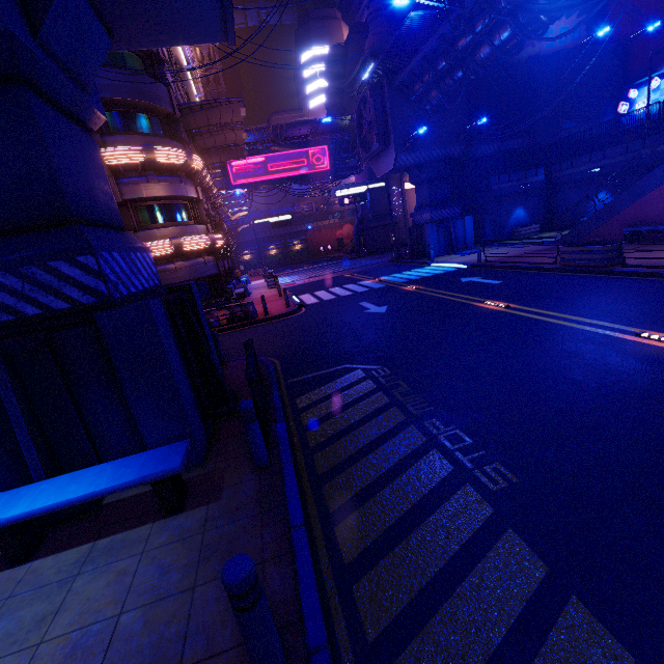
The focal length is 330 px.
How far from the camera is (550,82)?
85.8 feet

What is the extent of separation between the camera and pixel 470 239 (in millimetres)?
27203

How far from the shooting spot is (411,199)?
152 ft

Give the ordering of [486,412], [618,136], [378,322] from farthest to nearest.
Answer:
[618,136] > [378,322] > [486,412]

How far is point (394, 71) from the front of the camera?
21281 millimetres

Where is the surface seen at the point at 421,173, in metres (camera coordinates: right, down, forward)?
(7.11, -12.53, 26.30)

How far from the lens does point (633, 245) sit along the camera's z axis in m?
16.0

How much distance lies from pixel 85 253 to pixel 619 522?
7.33 metres

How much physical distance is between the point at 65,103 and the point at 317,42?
7272cm

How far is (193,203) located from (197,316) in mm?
15981

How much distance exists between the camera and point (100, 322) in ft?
15.1

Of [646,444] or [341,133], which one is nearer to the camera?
[646,444]

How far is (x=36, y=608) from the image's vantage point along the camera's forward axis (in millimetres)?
3459

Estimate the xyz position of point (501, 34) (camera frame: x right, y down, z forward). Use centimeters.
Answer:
(831, -1456, 1627)

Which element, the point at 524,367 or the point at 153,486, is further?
the point at 524,367

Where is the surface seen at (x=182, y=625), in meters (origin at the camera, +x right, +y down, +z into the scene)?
(-1.36, 2.66, 3.02)

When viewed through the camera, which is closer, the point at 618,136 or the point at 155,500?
the point at 155,500

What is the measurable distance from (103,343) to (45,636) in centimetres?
324

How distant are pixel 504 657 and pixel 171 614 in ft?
9.49

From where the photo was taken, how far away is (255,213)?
62.9 meters

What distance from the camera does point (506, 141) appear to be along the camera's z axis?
27.5 metres

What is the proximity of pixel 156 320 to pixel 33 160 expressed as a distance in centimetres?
289

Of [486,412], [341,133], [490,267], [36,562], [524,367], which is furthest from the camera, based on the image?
[341,133]
